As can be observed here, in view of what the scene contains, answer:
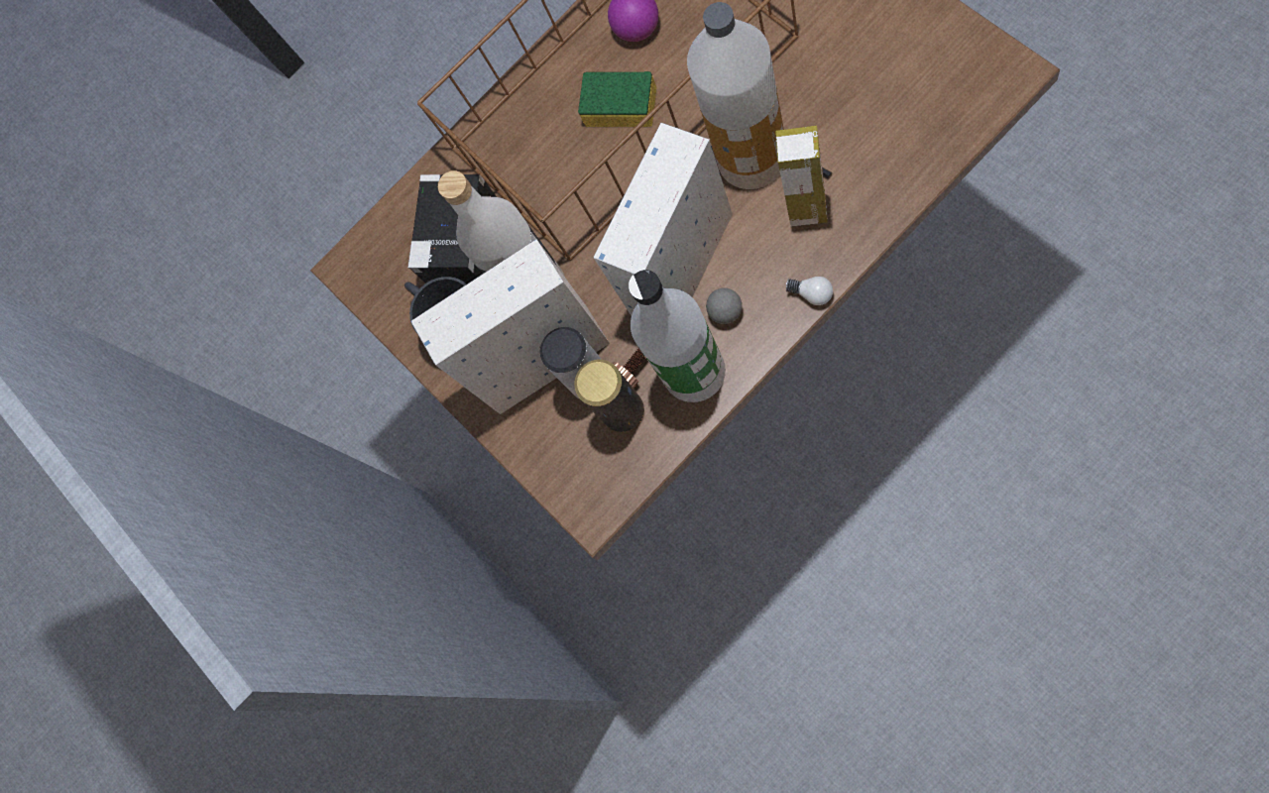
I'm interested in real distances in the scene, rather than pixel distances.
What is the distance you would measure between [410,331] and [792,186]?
0.52 m

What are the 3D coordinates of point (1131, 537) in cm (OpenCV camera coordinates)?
(86.7, 24.6, 202.6)

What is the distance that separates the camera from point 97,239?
2641 mm

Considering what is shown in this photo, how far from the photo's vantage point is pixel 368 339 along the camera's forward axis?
243.3 cm

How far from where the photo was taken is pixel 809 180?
1.29m

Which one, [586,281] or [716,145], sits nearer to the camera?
[716,145]

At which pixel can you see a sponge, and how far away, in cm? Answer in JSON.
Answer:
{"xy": [617, 98], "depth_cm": 146.0}

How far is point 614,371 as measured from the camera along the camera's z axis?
4.151ft

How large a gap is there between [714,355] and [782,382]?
952mm

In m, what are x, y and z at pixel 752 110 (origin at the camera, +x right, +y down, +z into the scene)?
(0.128, -0.309, 1.253)

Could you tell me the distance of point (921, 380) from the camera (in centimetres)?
217.2

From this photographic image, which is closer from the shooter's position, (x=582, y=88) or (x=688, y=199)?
(x=688, y=199)

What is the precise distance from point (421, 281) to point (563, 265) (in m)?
0.19

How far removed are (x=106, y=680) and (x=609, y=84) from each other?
1.68 meters

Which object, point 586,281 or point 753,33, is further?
point 586,281

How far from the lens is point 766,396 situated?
222.5 centimetres

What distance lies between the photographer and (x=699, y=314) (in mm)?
1202

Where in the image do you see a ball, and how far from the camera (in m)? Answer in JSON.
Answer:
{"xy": [633, 19], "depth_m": 1.463}

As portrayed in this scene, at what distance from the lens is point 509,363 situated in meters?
1.31
